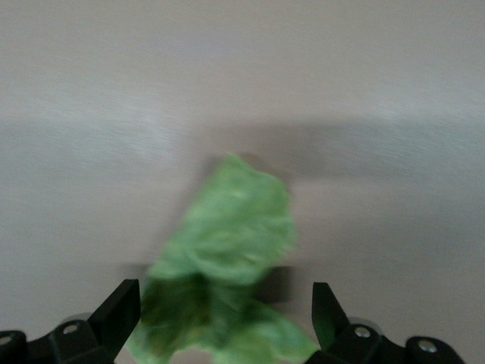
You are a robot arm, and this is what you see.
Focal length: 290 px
> Relative to the claw's center line in the wrist camera, how far up or down is the lettuce at [228, 251]? Report lengths in cm.
Target offset 3.2 cm up.
